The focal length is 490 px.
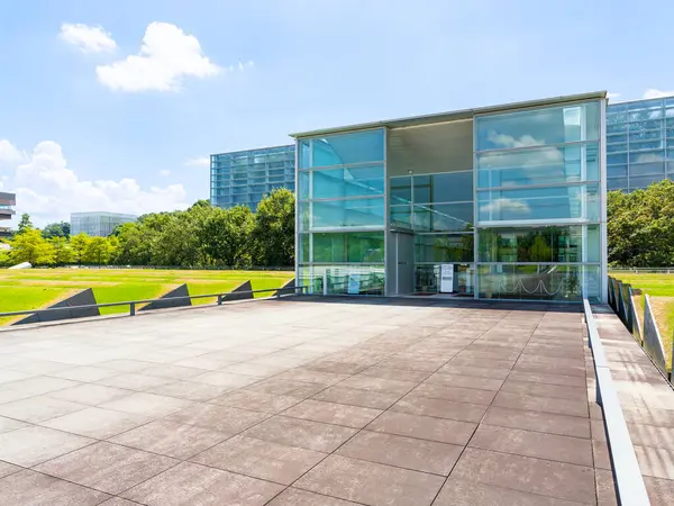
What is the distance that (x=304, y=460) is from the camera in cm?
488

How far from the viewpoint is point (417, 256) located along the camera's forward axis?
95.6ft

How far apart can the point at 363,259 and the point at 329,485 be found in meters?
21.7

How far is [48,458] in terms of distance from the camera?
4.97m

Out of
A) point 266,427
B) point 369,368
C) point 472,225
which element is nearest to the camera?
point 266,427

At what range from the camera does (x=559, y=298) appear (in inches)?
861

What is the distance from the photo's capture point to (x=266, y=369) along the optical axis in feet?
29.0

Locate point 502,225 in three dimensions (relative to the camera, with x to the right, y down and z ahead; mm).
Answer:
(7640, -1269, 22812)

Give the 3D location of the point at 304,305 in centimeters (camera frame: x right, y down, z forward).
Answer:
(-135, 220, 2083)

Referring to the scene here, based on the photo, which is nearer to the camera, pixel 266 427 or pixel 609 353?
pixel 266 427

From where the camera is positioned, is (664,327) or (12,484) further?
(664,327)

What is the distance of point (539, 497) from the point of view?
4.12m

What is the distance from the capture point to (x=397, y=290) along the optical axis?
26672mm

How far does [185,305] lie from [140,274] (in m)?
41.0

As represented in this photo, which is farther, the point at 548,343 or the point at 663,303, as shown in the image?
the point at 663,303

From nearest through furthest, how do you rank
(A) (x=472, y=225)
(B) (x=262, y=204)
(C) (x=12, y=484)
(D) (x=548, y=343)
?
(C) (x=12, y=484), (D) (x=548, y=343), (A) (x=472, y=225), (B) (x=262, y=204)

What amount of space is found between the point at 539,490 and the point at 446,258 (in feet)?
81.5

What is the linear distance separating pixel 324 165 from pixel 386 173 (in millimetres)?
3652

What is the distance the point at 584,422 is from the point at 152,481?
4.89 meters

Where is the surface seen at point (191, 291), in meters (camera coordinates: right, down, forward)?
(-9.40, 2.50, 31.95)

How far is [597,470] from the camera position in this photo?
463 centimetres

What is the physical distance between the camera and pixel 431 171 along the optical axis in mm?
28891

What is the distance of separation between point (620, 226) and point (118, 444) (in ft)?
223
